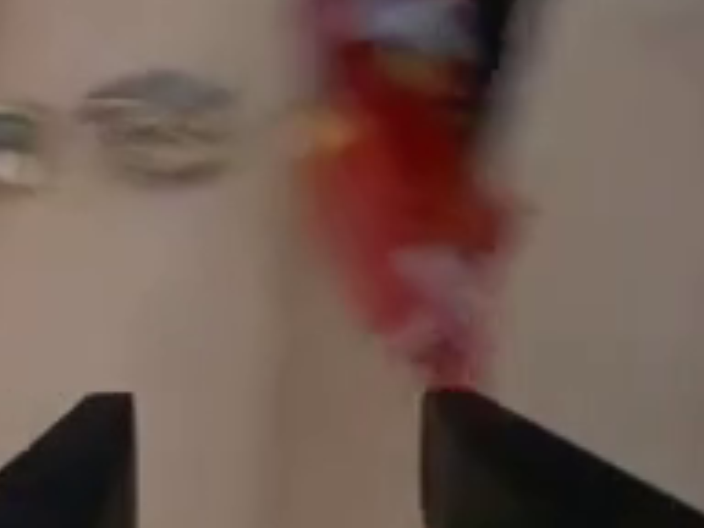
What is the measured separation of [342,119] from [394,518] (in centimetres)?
16.9

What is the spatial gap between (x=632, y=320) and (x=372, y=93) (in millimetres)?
176

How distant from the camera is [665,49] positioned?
348mm

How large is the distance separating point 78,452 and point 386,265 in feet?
0.225

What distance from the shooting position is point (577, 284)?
31.9cm

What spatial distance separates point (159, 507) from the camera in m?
0.311

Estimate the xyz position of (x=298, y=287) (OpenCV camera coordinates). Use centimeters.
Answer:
(-1.6, 0.7, 33.4)

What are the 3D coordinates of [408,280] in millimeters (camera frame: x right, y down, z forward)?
(6, 2, 152)

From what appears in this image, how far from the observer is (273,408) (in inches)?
12.54

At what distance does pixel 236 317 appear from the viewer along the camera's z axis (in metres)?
0.333

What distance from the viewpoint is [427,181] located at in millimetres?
153

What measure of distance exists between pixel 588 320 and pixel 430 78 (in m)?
0.167

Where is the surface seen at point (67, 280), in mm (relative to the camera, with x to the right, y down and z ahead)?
(-86, 5, 350)

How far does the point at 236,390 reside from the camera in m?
0.323

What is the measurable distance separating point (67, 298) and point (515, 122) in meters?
0.139

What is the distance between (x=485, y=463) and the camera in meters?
0.091

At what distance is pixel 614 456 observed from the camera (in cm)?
29.7
